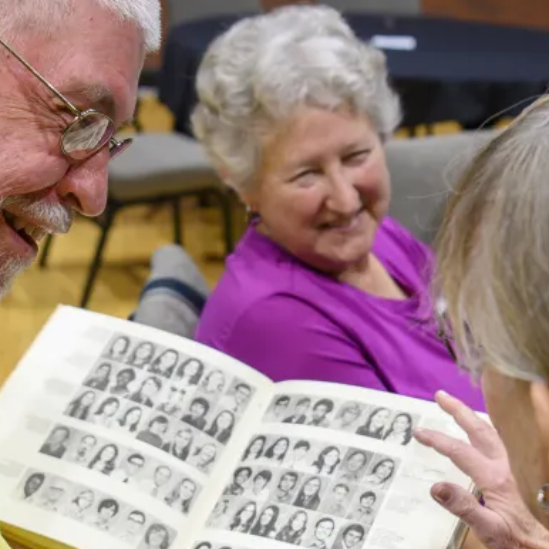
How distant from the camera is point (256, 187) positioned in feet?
6.08

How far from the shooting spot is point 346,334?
1690 millimetres

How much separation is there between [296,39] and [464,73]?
3024 millimetres

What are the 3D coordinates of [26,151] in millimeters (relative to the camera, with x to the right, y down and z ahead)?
(-226, -112, 1113)

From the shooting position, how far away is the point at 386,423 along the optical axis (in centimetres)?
133

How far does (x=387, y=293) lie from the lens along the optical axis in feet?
6.41

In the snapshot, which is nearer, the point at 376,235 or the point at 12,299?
the point at 376,235

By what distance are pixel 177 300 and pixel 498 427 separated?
3.28ft

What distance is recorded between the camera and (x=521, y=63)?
16.5ft

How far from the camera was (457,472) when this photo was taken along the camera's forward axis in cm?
126

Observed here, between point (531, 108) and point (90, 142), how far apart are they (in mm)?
460

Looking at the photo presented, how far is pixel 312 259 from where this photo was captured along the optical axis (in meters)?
1.83

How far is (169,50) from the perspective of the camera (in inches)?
199

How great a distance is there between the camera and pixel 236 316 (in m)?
1.69

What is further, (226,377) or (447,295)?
(226,377)

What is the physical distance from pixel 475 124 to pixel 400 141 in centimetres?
187

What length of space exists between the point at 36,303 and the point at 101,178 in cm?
350

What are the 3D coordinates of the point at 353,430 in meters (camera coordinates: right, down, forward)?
(0.09, 0.18, 1.34)

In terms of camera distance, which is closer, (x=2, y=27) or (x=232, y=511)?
(x=2, y=27)

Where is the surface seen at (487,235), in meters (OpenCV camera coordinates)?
(0.14, -0.03, 0.81)

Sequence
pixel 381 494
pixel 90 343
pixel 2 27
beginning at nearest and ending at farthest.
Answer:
pixel 2 27 → pixel 381 494 → pixel 90 343

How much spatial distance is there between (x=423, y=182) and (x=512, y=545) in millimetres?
1691

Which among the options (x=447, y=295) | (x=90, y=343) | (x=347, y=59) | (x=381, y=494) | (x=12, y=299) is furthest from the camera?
(x=12, y=299)
